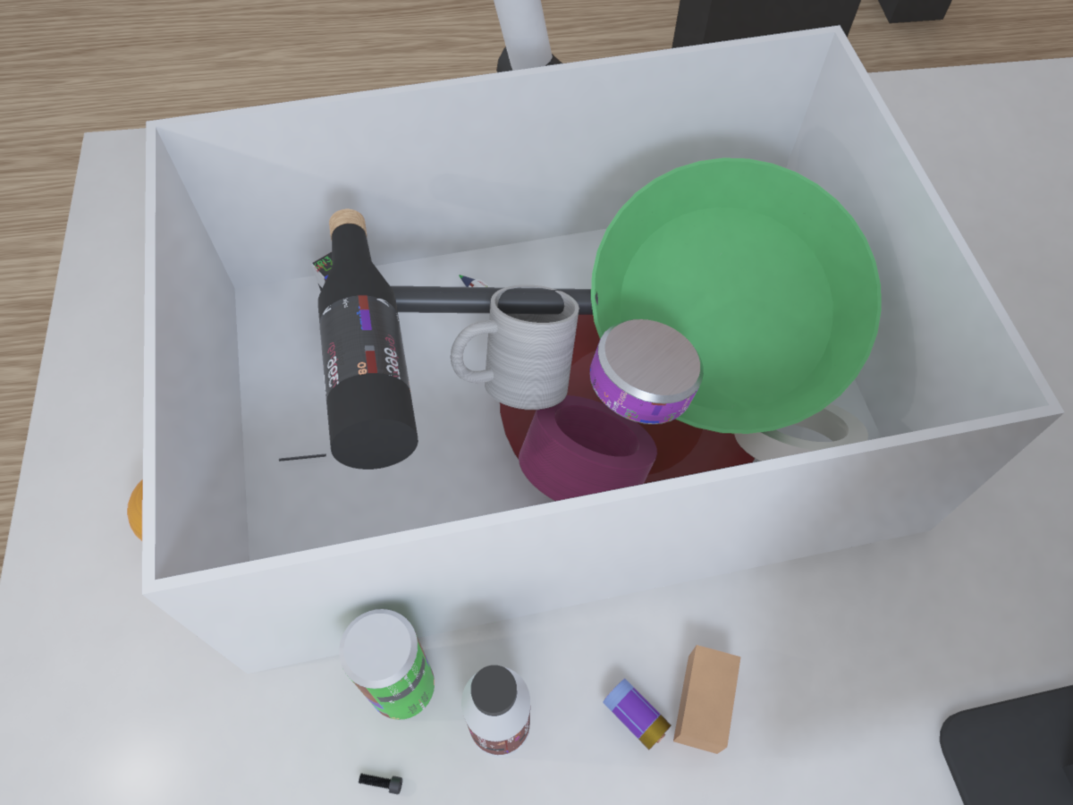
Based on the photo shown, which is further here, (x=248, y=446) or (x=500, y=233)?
(x=500, y=233)

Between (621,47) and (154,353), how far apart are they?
170.0cm

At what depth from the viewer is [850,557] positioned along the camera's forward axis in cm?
75.6

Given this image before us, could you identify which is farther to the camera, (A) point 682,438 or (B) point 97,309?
(B) point 97,309

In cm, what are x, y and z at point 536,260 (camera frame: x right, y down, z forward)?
(0.0, -14.9, 90.9)

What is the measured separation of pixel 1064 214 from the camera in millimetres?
951

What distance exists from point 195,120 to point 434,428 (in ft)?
1.085

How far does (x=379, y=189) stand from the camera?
0.810 m

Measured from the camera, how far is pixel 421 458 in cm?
79.5

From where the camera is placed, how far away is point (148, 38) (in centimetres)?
202.1

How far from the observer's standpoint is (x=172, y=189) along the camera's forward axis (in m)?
0.714

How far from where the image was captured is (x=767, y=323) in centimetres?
75.3

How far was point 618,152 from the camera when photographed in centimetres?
83.5

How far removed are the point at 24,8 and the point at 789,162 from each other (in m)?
2.022

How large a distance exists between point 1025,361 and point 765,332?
0.691 feet

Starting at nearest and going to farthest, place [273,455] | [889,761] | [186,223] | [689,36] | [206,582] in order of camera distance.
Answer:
1. [206,582]
2. [889,761]
3. [186,223]
4. [273,455]
5. [689,36]

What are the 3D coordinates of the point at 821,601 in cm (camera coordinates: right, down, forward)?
(24.3, 17.0, 73.6)
